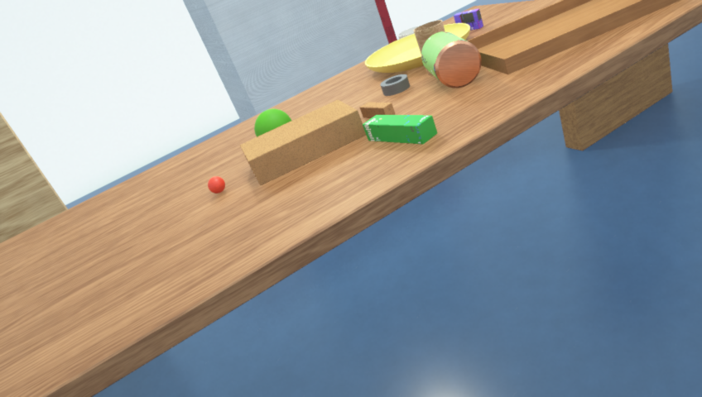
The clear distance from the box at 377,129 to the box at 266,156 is 0.9 inches.
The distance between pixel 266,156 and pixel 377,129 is 6.5 inches.
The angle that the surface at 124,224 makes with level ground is 0 deg.
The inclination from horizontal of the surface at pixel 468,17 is 89 deg.
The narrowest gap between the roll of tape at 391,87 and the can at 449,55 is 1.4 inches.
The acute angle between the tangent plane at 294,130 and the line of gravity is 90 deg.
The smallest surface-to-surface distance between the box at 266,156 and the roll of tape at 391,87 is 4.0 inches.
